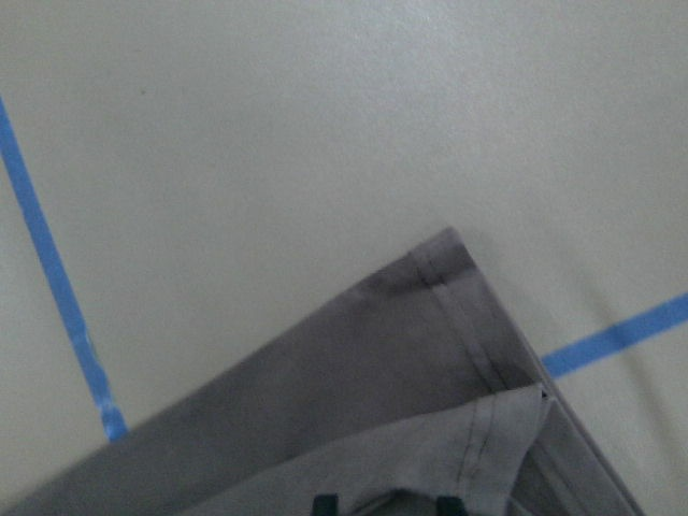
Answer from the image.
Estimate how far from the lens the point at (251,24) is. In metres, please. 0.230 metres.
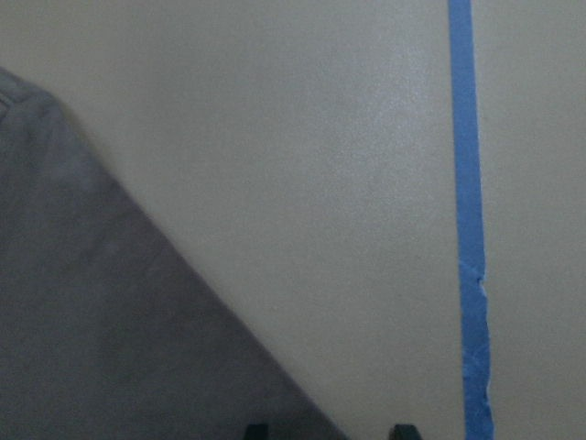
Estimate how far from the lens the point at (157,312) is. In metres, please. 0.166 metres.
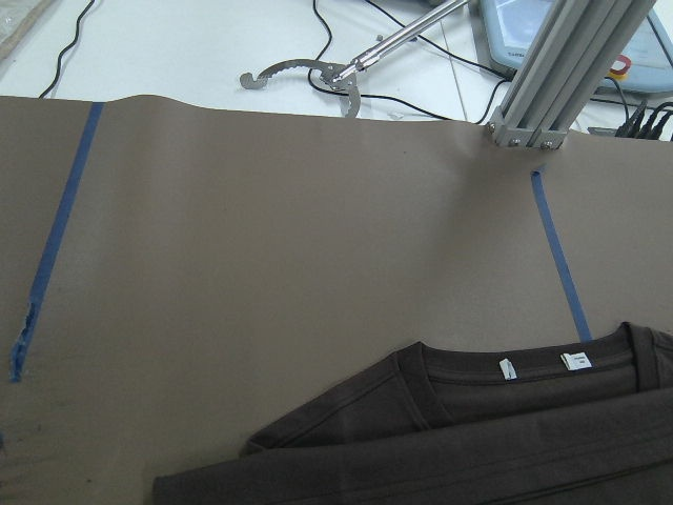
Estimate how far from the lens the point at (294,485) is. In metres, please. 0.293 metres.
